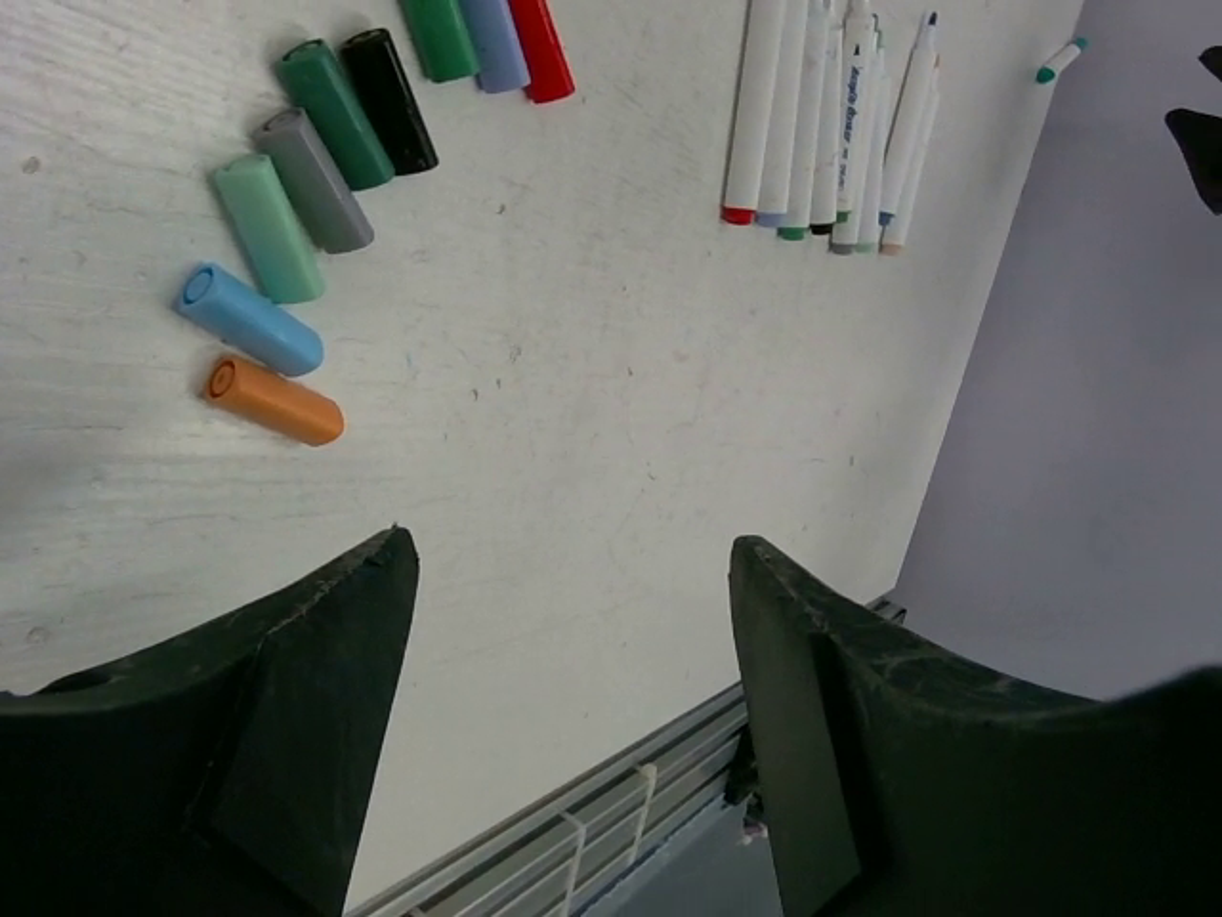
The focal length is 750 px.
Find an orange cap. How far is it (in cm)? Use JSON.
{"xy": [249, 390], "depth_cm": 16.5}
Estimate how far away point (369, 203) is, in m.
0.184
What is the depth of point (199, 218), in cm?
15.5
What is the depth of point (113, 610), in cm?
16.7
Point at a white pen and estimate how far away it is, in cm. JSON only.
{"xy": [905, 132], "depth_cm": 42.9}
